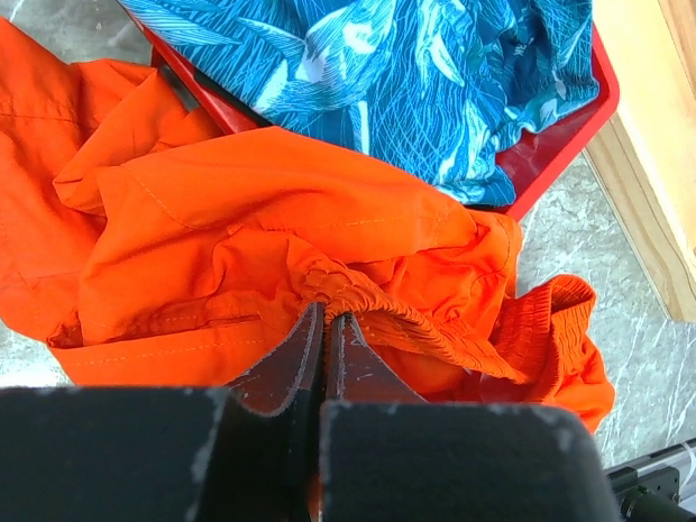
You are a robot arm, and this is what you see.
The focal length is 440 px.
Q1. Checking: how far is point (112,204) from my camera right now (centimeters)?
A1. 17.0 centimeters

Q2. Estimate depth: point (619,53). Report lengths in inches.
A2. 18.8 inches

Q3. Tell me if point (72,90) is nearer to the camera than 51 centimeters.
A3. Yep

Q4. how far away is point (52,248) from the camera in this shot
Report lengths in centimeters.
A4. 20.2 centimeters

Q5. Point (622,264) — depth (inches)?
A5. 19.9 inches

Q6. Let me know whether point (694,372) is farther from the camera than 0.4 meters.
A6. Yep

